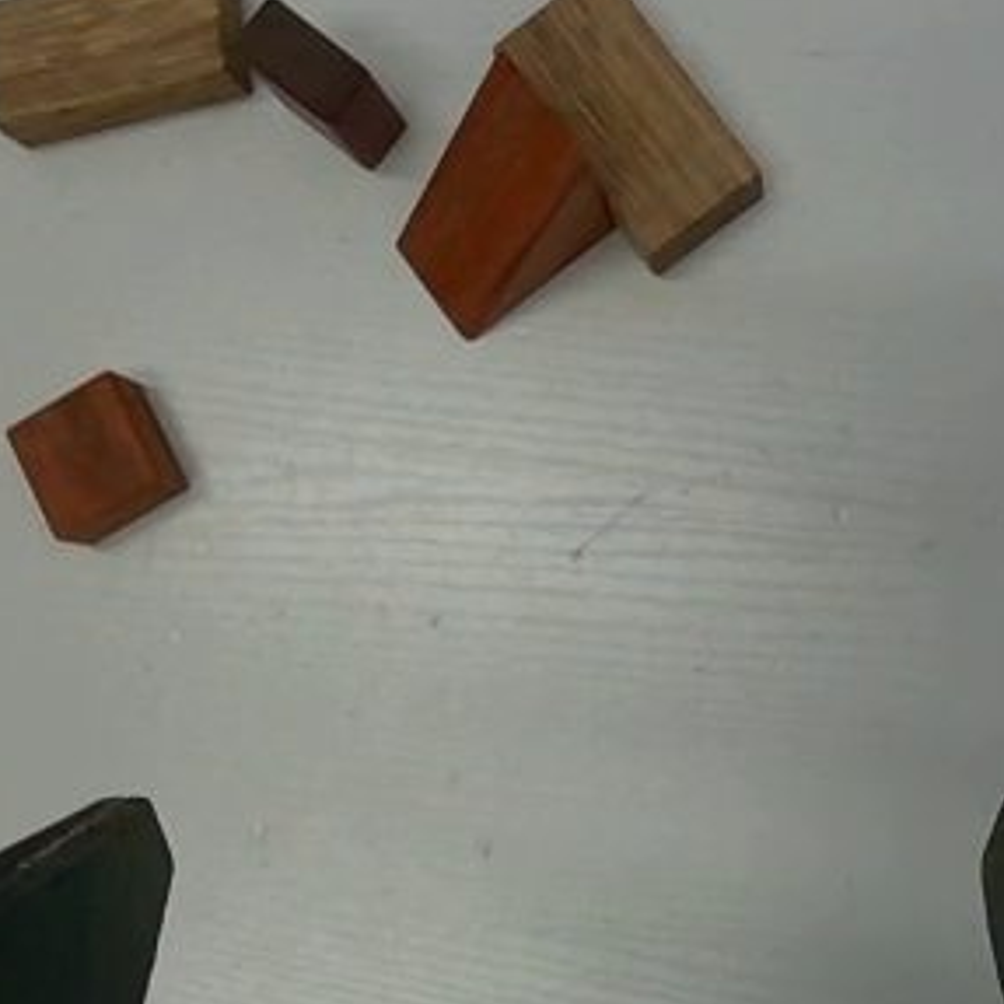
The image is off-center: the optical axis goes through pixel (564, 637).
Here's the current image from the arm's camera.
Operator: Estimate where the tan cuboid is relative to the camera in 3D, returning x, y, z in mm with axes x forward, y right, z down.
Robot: [308, -102, -134]
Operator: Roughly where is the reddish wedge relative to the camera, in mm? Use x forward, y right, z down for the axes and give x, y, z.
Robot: [282, -14, -89]
